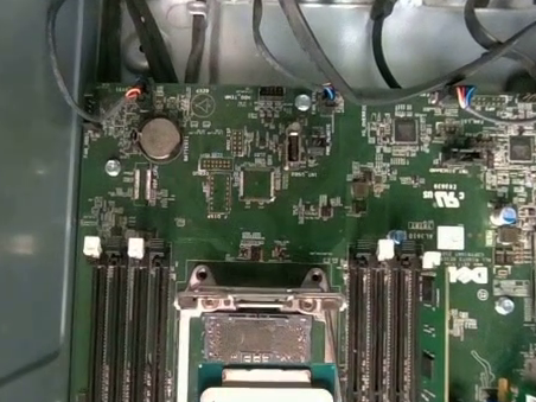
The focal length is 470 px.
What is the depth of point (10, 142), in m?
0.169
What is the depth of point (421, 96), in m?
0.238
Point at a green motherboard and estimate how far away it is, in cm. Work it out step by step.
Location: (413, 204)
Opposite edges: (75, 282), (533, 283)
Size in pixels = √((533 − 75)² + (283 − 282)²) = 458 px
Real size ≈ 22.5 cm
Depth = focal length × real size ÷ size in pixels = 470 × 22.5 ÷ 458 = 23.1 cm
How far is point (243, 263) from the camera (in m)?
0.232
